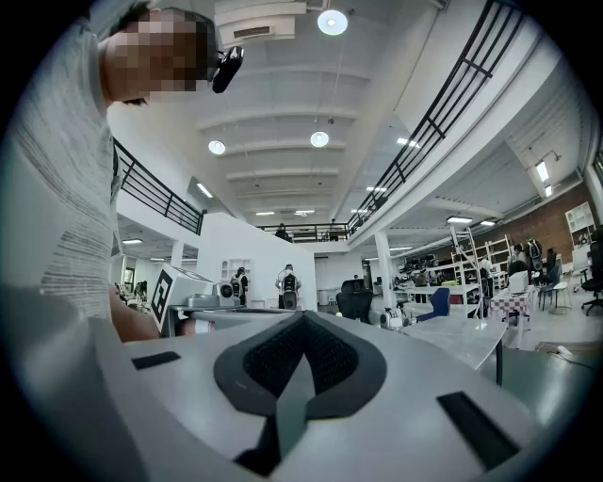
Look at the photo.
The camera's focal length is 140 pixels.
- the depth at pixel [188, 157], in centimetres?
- 358.0 centimetres.
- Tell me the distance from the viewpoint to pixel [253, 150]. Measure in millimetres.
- 4805 millimetres.
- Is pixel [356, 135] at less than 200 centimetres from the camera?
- Nope.
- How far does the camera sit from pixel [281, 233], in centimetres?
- 629.1 centimetres.
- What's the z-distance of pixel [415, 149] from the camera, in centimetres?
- 214.6 centimetres.
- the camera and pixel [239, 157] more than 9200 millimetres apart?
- Nope.
